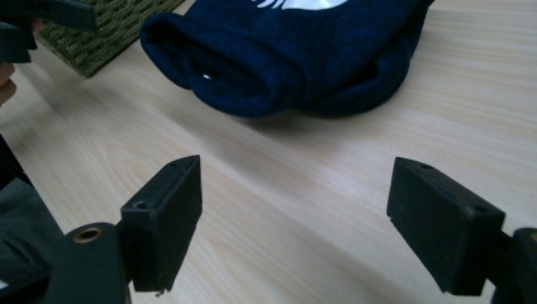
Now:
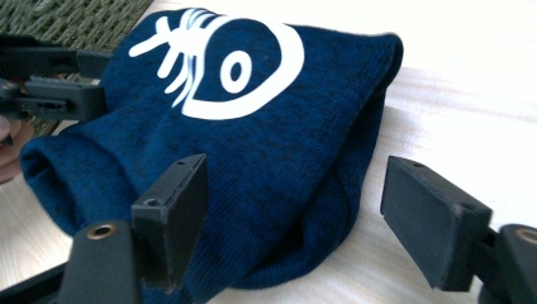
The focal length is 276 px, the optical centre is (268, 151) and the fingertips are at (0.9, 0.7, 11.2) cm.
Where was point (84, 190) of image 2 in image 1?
[213, 36]
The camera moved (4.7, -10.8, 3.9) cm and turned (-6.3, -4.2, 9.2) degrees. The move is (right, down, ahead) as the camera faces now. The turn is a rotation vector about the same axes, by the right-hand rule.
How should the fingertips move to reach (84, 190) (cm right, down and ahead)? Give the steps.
In image 1: (213, 36)
Lens distortion: small
Without the rotation = (213, 36) rotated by (6.3, 4.2, -9.2) degrees = (211, 10)
Parallax in y = 10 - 190 = -180 px
Pixels from centre = 10 - 151 = -141 px
Depth = (focal length * move down - pixels from centre * move ahead) / parallax = (276 * (-10.8) - (-141) * 3.9) / (-180) = (-2980.8 - (-549.9)) / (-180) = -2430.9 / (-180) = 13.5 cm
Right of the camera = (x - centre x) * depth / focal length = (84 - 268) * 13.5 / 276 = -9.0 cm
Down from the camera = (y - centre y) * depth / focal length = (190 - 151) * 13.5 / 276 = 1.9 cm
From the fingertips = (right, down, depth) - fingertips = (-9.0, 1.9, 13.5) - (0.9, 0.7, 11.2) = (-9.9, 1.2, 2.3) cm
Between the fingers? no
